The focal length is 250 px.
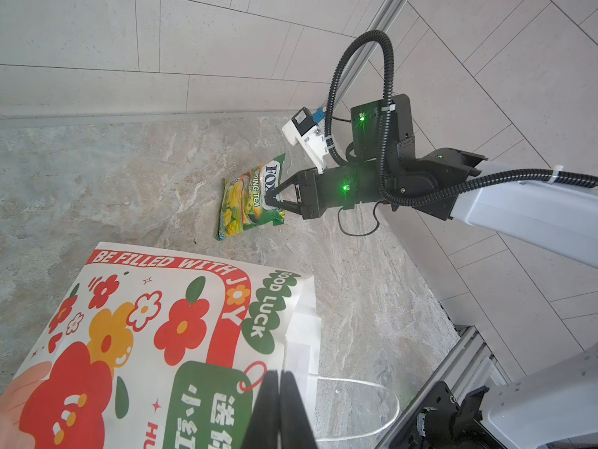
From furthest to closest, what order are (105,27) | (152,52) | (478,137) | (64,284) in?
(478,137) → (152,52) → (105,27) → (64,284)

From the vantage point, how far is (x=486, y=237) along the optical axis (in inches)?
24.95

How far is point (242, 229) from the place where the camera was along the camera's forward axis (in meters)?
0.449

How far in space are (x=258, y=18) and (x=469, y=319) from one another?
842 millimetres

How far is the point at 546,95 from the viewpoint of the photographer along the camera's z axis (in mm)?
524

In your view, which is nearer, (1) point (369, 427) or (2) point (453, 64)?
(1) point (369, 427)

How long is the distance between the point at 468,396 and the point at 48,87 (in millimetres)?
850

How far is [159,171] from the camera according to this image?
46.3 centimetres

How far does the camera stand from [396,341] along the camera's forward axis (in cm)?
55.0

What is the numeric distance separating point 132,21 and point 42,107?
21.5 centimetres

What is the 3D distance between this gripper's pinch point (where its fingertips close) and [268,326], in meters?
0.076

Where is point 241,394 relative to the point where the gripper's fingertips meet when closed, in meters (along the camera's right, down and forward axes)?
(-0.024, 0.037, 0.048)

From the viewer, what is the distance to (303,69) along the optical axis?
688 millimetres

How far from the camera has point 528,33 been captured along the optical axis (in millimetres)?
525

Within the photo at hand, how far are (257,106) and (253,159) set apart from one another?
0.194 metres

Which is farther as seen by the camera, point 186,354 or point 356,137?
point 356,137

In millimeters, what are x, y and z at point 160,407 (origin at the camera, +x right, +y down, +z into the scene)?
(-85, 105, 141)

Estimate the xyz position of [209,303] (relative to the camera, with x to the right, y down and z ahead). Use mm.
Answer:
(-68, 56, 181)

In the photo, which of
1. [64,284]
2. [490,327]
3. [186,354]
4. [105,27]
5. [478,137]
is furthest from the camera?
[490,327]

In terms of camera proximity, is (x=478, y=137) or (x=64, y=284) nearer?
(x=64, y=284)

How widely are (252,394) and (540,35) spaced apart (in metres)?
0.720

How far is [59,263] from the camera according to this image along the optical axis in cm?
32.3

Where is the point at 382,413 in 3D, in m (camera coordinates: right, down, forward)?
(0.154, 0.329, 0.461)

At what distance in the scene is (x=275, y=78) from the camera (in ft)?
2.168

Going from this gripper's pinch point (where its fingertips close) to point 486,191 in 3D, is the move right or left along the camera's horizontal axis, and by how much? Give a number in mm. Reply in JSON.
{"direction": "right", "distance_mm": 199}

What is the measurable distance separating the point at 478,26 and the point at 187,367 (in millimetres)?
757

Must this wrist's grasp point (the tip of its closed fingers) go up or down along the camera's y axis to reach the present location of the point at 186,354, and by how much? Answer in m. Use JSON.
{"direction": "down", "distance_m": 0.024}
